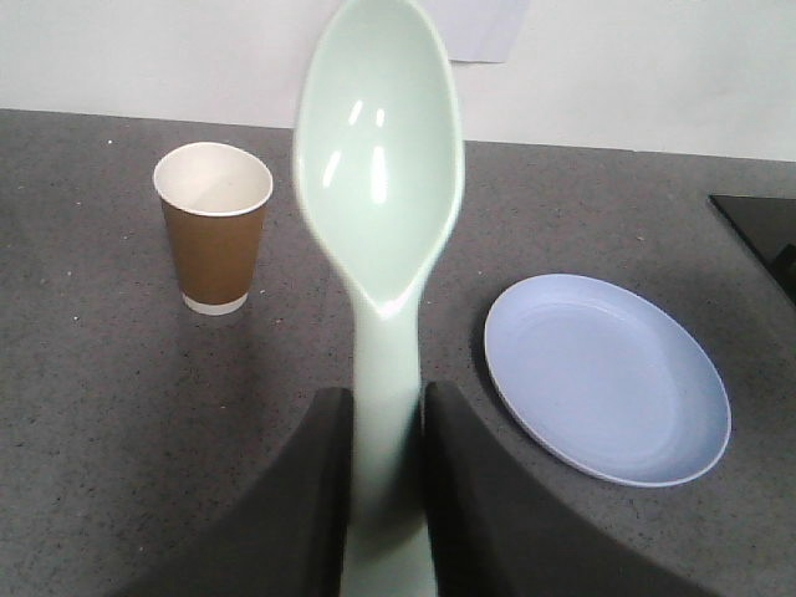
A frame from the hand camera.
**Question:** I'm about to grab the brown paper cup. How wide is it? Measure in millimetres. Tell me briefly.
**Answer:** Roughly 78 mm.

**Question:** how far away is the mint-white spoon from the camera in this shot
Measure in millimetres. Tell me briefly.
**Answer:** Close to 134 mm.

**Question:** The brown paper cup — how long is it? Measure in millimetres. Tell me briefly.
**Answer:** Somewhere around 142 mm.

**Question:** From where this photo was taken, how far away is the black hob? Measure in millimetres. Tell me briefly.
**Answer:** Approximately 785 mm.

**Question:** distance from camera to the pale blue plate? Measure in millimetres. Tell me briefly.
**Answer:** Approximately 569 mm.

